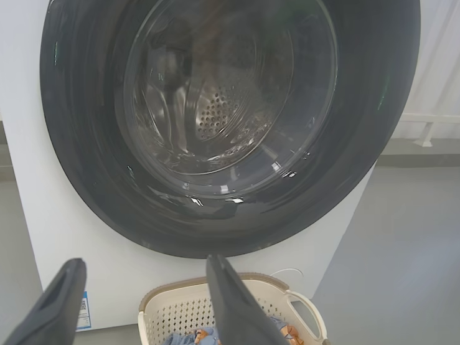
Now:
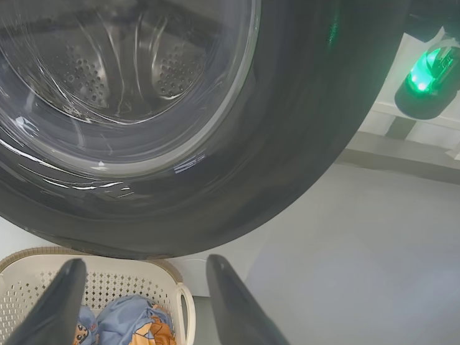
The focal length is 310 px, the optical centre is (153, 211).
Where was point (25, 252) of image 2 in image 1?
[153, 292]
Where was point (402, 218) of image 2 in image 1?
[401, 203]
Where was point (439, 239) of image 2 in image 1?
[437, 214]
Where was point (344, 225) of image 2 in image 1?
[361, 219]
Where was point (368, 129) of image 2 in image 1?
hidden
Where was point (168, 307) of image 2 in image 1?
[280, 314]
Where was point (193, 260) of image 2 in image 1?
[282, 270]
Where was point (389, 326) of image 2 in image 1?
[434, 292]
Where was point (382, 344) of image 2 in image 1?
[435, 308]
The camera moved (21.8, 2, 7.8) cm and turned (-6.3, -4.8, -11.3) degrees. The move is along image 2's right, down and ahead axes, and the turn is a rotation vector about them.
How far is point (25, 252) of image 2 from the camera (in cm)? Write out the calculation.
Match in image 1: (153, 292)
Lens distortion: small
With the camera's turn undone = (153, 292) rotated by (6.3, 4.8, 11.3) degrees = (166, 258)
Shift in x = 166 - 25 = 141 px
Pixels from centre = 166 - 153 = 13 px
Depth = (focal length * move right - pixels from centre * move ahead) / shift = (310 * 21.8 - 13 * 7.8) / 141 = (6758 - 101.4) / 141 = 6656.6 / 141 = 47.2 cm
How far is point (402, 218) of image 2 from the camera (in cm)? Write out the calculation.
Match in image 1: (401, 203)
Lens distortion: too large to triangulate
Estimated depth ~ 95.9 cm
